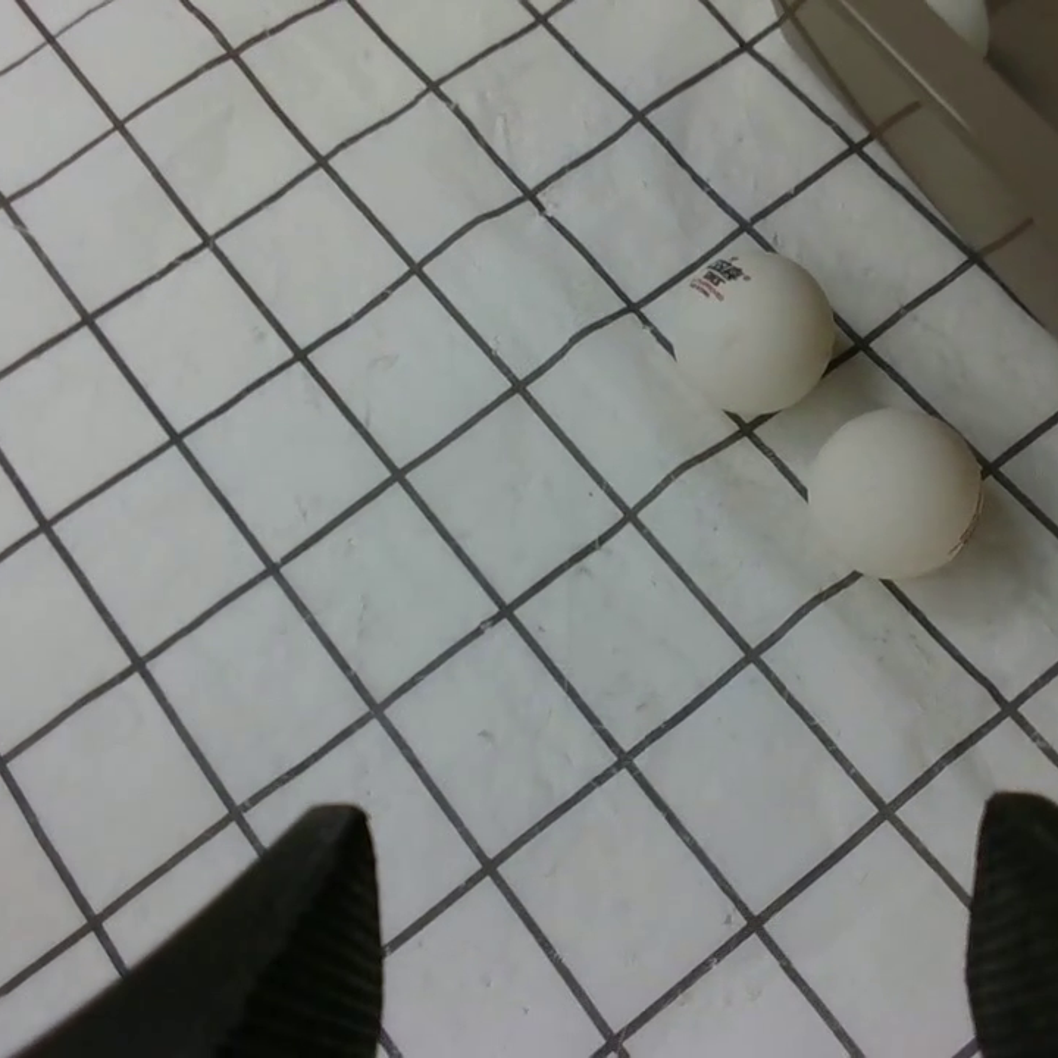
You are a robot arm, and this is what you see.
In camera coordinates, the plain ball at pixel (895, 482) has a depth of 30.0 cm.
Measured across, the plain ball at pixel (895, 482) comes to 3.8 cm.
